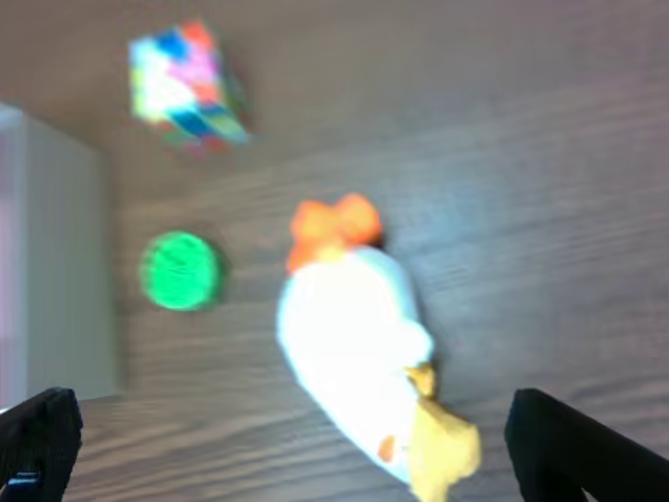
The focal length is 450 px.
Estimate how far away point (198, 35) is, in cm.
28.8
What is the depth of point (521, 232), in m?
0.259
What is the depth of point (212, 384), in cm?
30.3
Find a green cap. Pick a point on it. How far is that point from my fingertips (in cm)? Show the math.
Where the fingertips would meet: at (285, 415), depth ~ 9.5 cm
Green cap: at (180, 272), depth ~ 30.0 cm
Ahead = object depth - fingertip depth = 30.0 - 9.5 = 20.5 cm
Right of the fingertips ~ -7.0 cm
Down from the fingertips ~ -1.9 cm
Total distance = sqrt(ahead**2 + right**2 + down**2) = sqrt(20.5**2 + (-7.0)**2 + (-1.9)**2) = 21.7 cm
